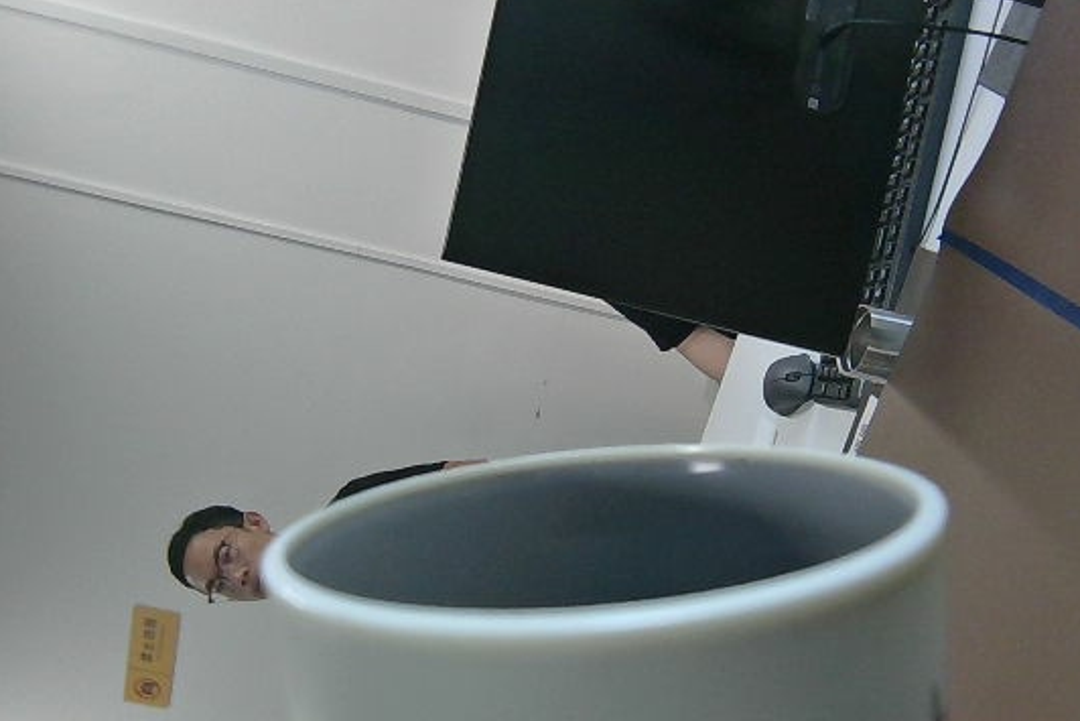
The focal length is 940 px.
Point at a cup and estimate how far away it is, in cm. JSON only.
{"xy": [638, 671], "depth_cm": 9.7}
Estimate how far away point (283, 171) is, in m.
2.54
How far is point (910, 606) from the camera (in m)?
0.12
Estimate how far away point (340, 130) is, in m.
2.50
